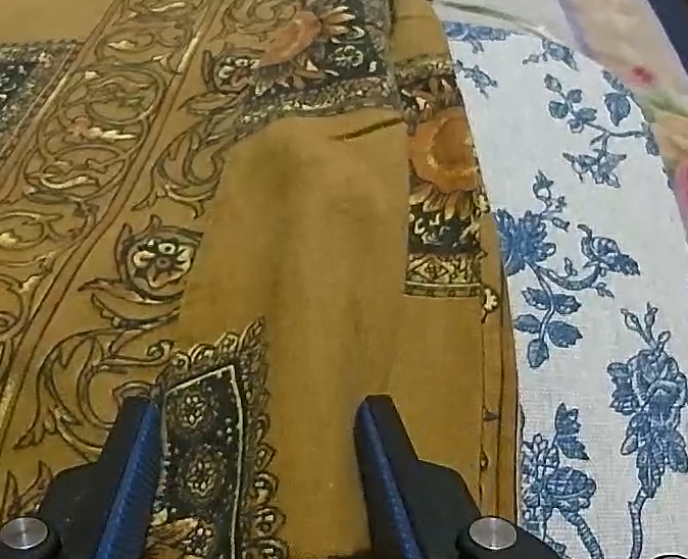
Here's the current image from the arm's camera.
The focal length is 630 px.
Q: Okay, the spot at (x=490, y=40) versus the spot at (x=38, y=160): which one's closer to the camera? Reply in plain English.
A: In the comparison between the spot at (x=490, y=40) and the spot at (x=38, y=160), the closer to the camera is the spot at (x=38, y=160).
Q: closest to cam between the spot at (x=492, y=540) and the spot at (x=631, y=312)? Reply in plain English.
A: For the spot at (x=492, y=540) versus the spot at (x=631, y=312), closer to the camera is the spot at (x=492, y=540).
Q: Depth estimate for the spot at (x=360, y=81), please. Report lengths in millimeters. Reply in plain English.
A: Measured from the camera, the spot at (x=360, y=81) is 174 mm away.
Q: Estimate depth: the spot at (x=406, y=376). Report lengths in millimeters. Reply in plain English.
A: The camera sees the spot at (x=406, y=376) at a depth of 131 mm.
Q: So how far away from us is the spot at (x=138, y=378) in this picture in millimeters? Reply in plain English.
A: From where the picture was taken, the spot at (x=138, y=378) is about 127 mm away.
